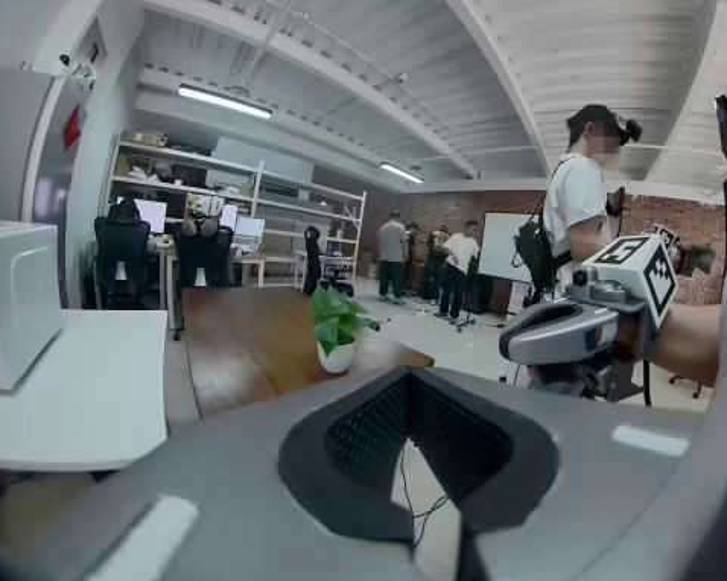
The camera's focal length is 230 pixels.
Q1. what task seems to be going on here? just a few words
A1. testing or recording with handheld grippers

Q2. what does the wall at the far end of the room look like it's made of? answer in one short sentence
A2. it looks like it's made of reddish brick.

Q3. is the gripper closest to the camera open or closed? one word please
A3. open

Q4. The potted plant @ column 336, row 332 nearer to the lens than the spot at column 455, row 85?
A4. yes

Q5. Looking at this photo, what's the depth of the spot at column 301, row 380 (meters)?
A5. The spot at column 301, row 380 sits about 0.55 meters away.

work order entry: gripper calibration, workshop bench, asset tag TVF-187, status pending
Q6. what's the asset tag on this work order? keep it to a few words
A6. asset tag TVF-187

